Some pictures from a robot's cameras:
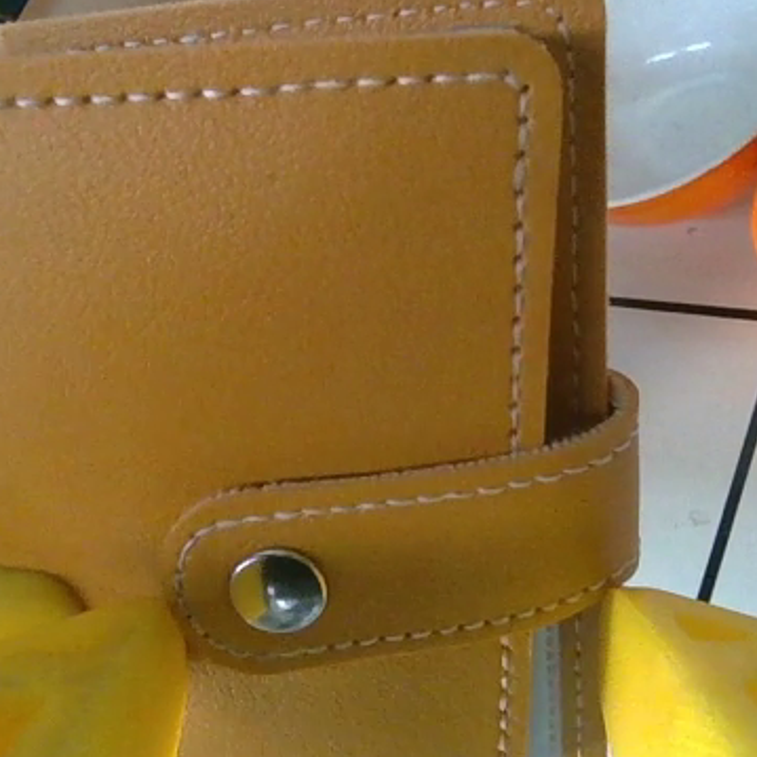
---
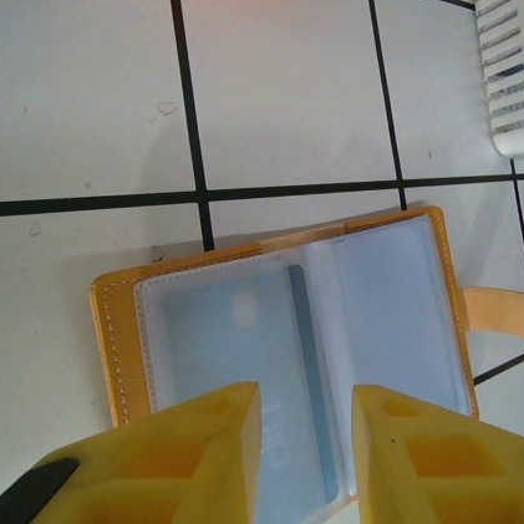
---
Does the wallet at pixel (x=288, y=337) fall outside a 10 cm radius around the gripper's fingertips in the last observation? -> No
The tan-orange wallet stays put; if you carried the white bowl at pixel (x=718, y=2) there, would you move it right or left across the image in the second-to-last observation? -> Left
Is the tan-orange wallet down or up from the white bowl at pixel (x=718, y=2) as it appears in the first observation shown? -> Down
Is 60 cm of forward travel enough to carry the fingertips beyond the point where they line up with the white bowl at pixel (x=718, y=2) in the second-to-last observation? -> Yes
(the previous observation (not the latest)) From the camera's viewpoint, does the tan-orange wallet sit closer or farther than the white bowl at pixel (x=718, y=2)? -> Closer
